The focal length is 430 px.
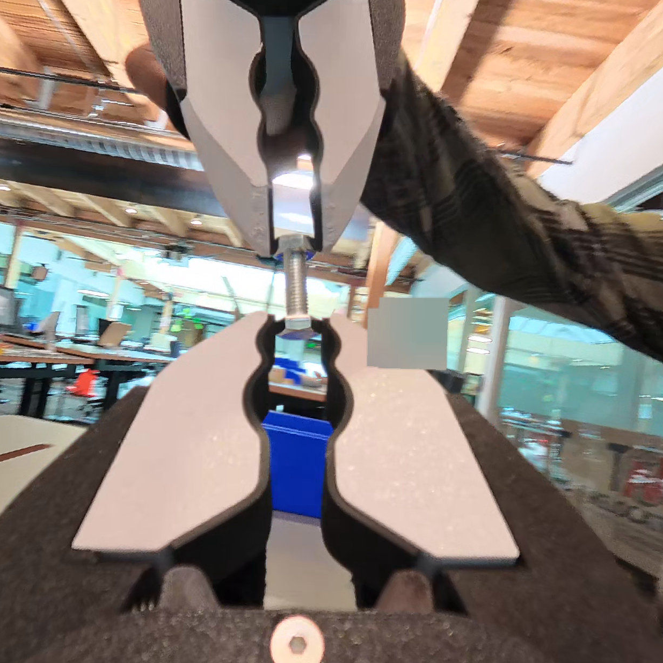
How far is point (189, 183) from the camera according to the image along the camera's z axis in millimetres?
4472

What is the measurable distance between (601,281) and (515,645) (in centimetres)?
38.5

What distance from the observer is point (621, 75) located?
303.4 centimetres

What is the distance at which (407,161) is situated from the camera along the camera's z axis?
0.317 meters

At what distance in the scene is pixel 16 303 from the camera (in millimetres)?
3224

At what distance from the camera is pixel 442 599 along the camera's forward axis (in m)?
0.062

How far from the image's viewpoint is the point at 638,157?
2840 mm

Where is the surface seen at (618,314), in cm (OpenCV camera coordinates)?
(23.4, -1.2, 37.7)

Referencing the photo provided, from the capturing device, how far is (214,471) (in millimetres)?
73

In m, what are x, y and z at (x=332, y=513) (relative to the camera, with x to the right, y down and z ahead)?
(0.000, 0.031, 0.072)

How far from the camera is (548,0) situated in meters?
2.847

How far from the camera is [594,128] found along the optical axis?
11.167ft

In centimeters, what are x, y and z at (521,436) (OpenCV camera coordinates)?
(172.3, 99.7, 410.2)
